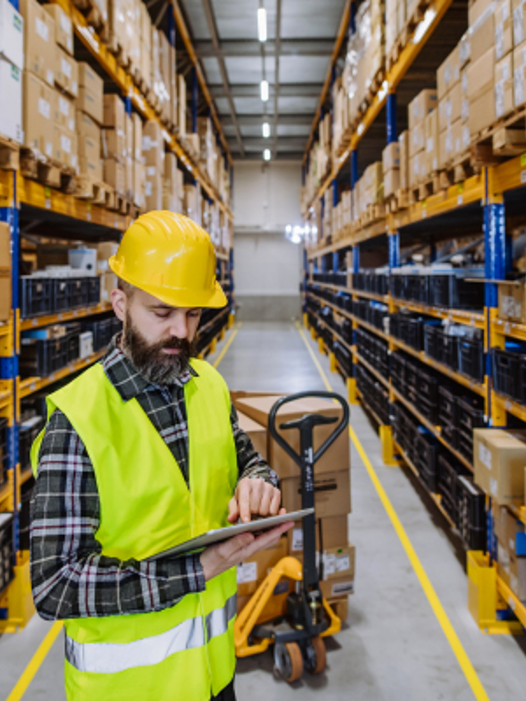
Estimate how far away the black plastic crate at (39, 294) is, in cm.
386.5
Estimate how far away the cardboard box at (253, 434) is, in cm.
342.0
